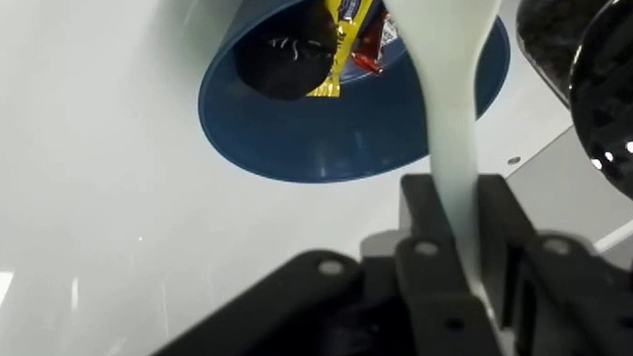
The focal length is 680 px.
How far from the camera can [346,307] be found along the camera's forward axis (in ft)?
0.39

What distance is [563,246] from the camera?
0.13 meters

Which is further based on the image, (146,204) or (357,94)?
(146,204)

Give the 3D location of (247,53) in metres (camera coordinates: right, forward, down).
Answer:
(-0.039, 0.384, -0.071)

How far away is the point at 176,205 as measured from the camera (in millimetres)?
589

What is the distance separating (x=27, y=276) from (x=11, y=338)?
158mm

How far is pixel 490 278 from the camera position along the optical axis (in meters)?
0.15

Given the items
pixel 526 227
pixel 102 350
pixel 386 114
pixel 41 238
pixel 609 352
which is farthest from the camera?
pixel 102 350

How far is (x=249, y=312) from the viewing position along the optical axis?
109mm

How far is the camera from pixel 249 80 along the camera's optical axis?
40.1 centimetres

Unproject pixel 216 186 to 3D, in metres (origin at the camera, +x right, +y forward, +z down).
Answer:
(-0.083, 0.569, 0.006)

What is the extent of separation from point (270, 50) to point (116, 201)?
0.811 ft

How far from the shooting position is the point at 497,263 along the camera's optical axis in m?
0.14

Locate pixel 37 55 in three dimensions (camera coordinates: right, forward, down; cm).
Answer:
(-16.9, 41.4, -7.5)

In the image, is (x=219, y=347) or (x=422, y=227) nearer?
(x=219, y=347)

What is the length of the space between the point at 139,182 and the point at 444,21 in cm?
41.4

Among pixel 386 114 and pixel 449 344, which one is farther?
pixel 386 114

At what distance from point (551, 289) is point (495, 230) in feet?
0.10

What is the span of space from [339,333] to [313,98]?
1.113 ft

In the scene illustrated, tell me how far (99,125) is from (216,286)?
1.057 ft

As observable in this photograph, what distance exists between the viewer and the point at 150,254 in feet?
2.17

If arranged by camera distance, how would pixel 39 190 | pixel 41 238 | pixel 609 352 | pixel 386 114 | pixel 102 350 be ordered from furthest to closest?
pixel 102 350 > pixel 41 238 > pixel 39 190 > pixel 386 114 > pixel 609 352

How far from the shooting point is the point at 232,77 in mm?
407
